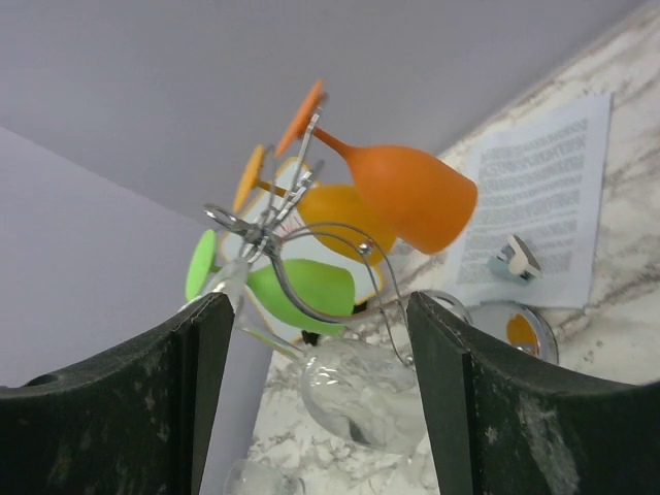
1. How far back from the lens is the spot at pixel [441, 242]? Answer in meters. Reply in plain English.
Roughly 0.362 m from the viewpoint.
2. i need the depth for the spot at pixel [203, 75]
Answer in meters. Reply in plain English.
Its depth is about 0.713 m.
3. Is the spot at pixel [272, 119] nearer to the camera than the spot at pixel [331, 207], or the other way round? Reply in plain English.
That's the spot at pixel [331, 207].
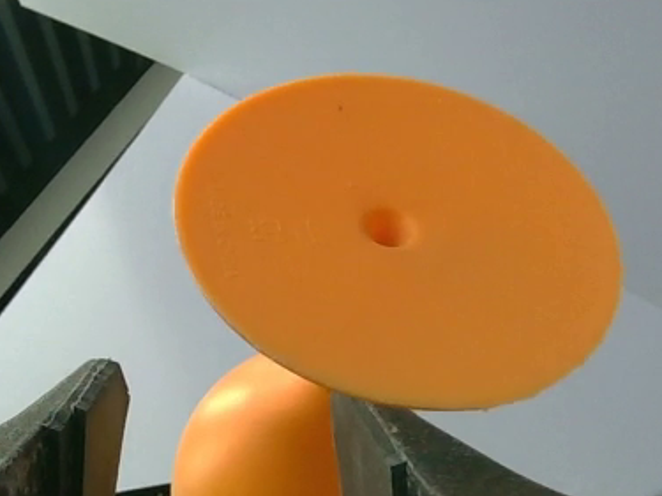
4. How far back from the lens is the spot at pixel [413, 43]? Answer in meters. Reply in plain English.
Roughly 0.694 m from the viewpoint.
5. i need the depth for the spot at pixel [645, 459]
Answer in meters. Reply in plain English.
Its depth is about 0.783 m.
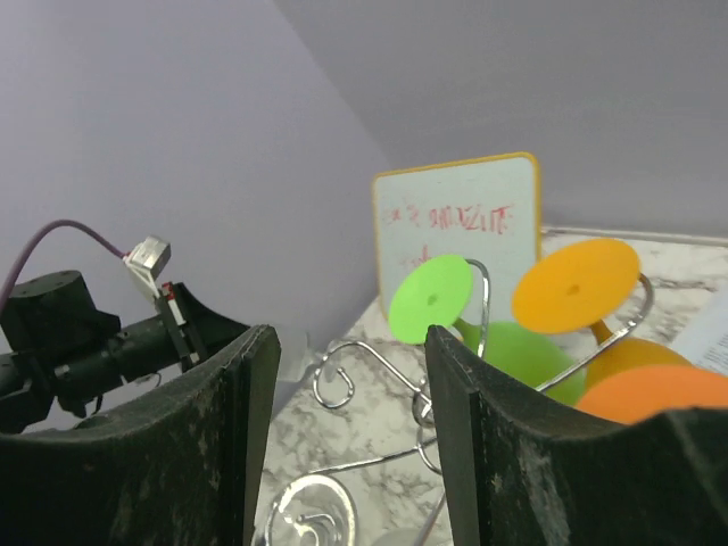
6. How far back from the lens is the spot at pixel [63, 192]? Answer in meters. Reply in plain English.
Roughly 0.672 m from the viewpoint.
7. i need the depth for the spot at pixel [348, 436]
Answer in meters. Reply in plain English.
Its depth is about 0.743 m.
